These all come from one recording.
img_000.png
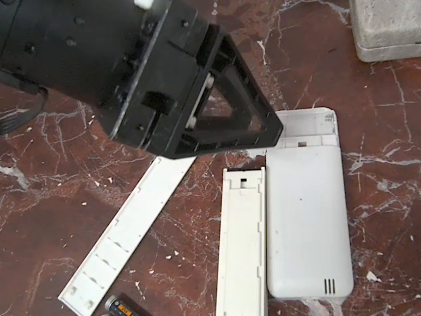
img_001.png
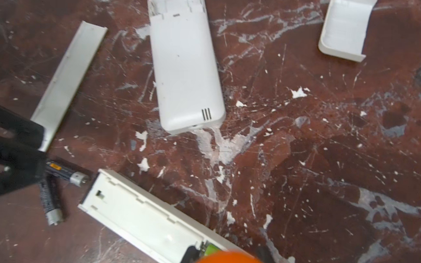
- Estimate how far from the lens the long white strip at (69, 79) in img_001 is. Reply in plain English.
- It's 22.0 centimeters away.
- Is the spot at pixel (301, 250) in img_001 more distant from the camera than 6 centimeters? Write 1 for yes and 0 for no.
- 1
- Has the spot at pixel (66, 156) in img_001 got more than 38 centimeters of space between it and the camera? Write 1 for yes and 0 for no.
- 0
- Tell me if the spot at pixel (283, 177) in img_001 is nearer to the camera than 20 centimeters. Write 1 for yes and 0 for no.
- 1
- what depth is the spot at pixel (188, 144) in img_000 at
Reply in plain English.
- Maybe 19.5 centimeters.
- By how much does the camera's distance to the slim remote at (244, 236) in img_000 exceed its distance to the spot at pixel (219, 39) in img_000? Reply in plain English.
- The slim remote at (244, 236) in img_000 is 6.3 centimeters farther back.
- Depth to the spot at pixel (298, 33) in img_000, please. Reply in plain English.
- The camera is 32.4 centimeters from the spot at pixel (298, 33) in img_000.
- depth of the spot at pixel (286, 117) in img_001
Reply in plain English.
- It's roughly 17.8 centimeters from the lens.
